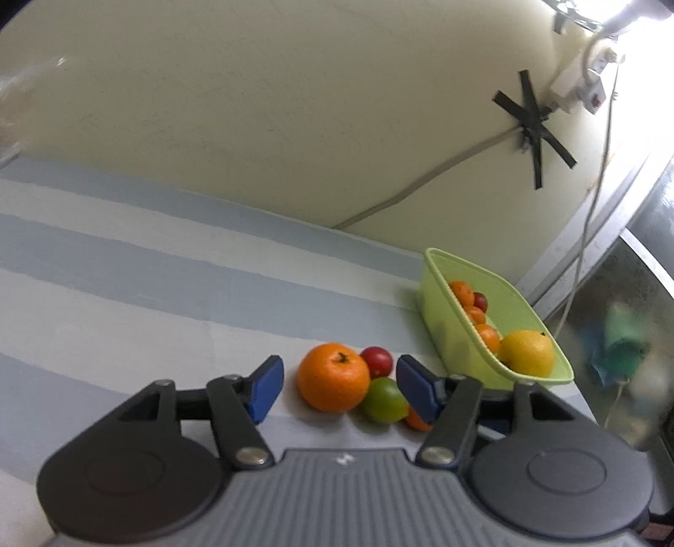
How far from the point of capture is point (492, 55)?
26.6 centimetres

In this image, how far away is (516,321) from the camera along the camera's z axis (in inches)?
14.33

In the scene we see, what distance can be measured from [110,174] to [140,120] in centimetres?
6.8

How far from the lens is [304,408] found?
0.577 ft

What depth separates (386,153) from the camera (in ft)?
1.127

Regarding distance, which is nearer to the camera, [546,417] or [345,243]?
[546,417]

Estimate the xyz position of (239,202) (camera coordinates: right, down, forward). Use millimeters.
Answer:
(-122, -100, 338)

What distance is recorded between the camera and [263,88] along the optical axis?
0.257m

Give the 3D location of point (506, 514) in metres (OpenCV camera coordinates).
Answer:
(0.029, 0.040, 0.039)

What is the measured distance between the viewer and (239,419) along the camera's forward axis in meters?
0.074

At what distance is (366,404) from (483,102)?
36.8 cm

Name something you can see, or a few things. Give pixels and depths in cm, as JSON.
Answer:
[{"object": "tangerine", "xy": [333, 376], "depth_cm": 16.5}]

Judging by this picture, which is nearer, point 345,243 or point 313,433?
point 313,433

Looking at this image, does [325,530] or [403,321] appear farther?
[403,321]

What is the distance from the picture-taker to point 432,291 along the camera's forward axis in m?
0.292

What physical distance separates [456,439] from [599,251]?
65.0 cm

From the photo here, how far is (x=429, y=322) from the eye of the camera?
301 mm

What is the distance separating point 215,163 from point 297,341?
0.714 ft
